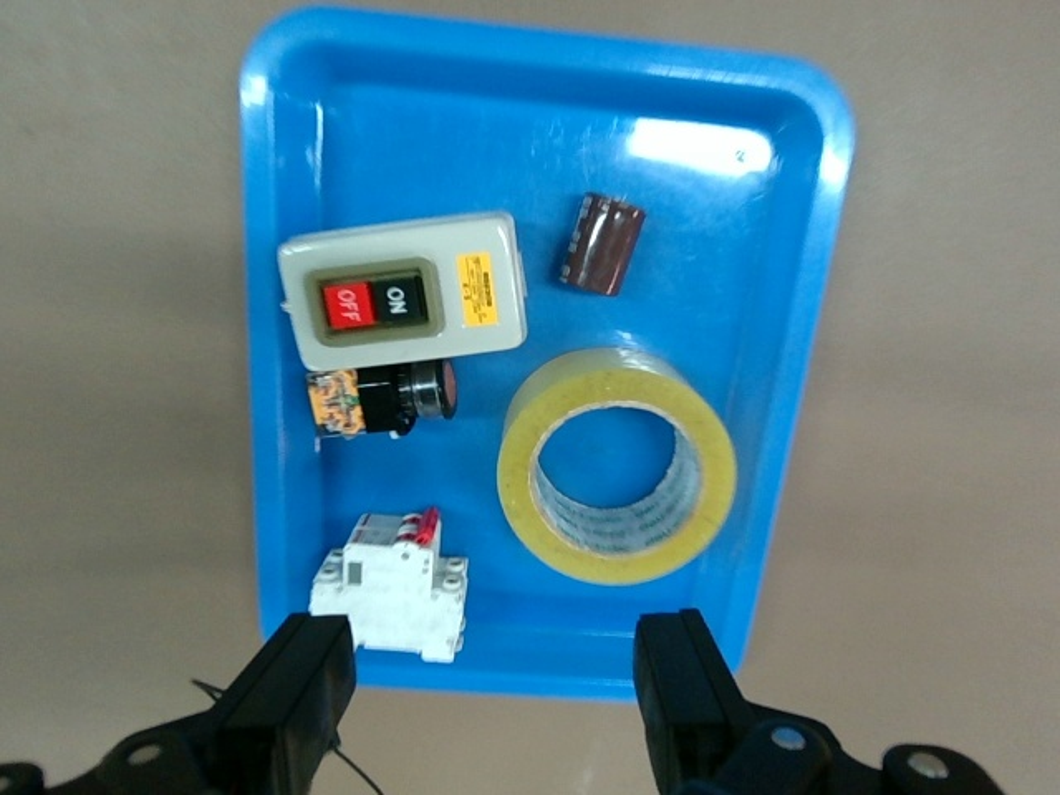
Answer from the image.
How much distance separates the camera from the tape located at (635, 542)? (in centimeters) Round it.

I'd estimate 32 cm.

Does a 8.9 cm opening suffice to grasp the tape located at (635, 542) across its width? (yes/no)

No.

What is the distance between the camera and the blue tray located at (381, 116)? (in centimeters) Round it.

Its depth is about 30 cm.

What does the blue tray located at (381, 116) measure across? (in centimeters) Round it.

It's about 26 cm across.

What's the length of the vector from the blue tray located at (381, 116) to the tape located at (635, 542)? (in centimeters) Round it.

They're about 24 cm apart.

